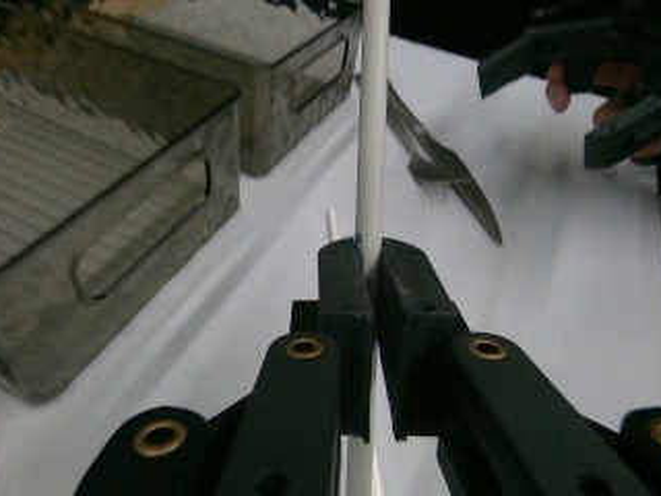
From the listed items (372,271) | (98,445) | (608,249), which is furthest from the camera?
(608,249)

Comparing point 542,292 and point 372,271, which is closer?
point 372,271

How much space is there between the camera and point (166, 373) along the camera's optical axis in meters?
0.198

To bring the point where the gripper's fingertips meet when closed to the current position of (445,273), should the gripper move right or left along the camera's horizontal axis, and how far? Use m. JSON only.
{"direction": "right", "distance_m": 0.057}

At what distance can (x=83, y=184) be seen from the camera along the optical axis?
271 millimetres

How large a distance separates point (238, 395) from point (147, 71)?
0.584 feet

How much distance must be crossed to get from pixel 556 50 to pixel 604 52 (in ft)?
0.085

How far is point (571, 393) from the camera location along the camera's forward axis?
8.54 inches

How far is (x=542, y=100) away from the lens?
1.396ft

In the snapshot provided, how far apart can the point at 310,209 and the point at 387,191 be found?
0.189ft

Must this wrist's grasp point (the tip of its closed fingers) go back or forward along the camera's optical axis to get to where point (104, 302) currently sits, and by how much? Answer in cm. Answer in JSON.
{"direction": "forward", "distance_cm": 7.5}

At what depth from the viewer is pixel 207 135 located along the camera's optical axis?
0.678 feet

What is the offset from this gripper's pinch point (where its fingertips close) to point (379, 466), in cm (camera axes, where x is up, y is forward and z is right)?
(-8.3, 7.0, 1.0)

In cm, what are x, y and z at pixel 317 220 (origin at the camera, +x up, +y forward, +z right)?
(1.7, 27.6, -0.8)

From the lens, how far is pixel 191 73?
0.751ft

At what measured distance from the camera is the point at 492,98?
414 millimetres

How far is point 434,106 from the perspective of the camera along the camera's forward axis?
1.278 ft

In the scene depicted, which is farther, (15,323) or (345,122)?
(345,122)

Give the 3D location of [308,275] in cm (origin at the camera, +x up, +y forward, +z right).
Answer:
(-1.5, 24.5, -1.2)

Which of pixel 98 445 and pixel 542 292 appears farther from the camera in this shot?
pixel 542 292

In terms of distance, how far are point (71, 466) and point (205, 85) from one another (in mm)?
181

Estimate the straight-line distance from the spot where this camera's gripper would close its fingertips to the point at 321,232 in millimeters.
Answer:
158

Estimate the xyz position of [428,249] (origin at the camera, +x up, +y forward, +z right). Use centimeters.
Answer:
(-0.1, 27.1, 5.9)

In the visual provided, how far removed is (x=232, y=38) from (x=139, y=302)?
0.954ft

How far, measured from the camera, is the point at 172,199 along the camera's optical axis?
270 mm

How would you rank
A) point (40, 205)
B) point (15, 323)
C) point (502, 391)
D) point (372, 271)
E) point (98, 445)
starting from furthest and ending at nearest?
point (40, 205) > point (98, 445) > point (15, 323) > point (372, 271) > point (502, 391)

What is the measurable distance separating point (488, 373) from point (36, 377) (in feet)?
0.566
